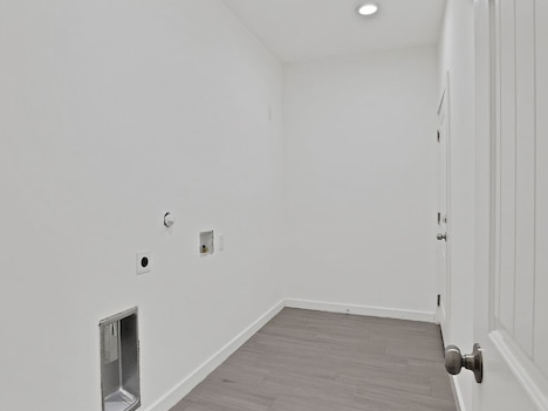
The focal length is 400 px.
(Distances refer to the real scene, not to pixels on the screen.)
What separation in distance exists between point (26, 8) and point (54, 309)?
44.7 inches

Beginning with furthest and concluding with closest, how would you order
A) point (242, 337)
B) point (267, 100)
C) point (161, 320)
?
point (267, 100), point (242, 337), point (161, 320)

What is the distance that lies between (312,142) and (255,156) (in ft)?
3.05

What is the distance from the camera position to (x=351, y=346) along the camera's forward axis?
10.8 feet

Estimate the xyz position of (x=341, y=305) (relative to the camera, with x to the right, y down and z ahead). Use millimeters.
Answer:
(689, 1031, 4244)

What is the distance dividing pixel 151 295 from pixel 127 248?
0.34m

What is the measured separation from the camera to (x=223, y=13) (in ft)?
9.81

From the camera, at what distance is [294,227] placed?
4407 millimetres

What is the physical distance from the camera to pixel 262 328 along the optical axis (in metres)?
3.69

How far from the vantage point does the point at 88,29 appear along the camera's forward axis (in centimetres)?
172

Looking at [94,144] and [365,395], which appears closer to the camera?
[94,144]

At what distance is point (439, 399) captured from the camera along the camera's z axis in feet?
7.98

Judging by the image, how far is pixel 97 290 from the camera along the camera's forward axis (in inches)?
69.2

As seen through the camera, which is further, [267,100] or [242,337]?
[267,100]

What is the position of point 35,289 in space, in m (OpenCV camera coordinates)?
(-0.89, 0.31, 1.45)

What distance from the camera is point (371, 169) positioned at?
4122 mm

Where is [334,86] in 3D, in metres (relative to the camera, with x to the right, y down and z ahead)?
(0.61, -1.23, 4.20)

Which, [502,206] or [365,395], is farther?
[365,395]

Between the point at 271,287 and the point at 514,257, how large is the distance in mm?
3519

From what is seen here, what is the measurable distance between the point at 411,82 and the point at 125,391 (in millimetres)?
3558

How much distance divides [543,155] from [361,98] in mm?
3797

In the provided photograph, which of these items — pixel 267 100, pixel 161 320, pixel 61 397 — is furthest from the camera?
pixel 267 100

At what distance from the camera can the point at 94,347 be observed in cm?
174
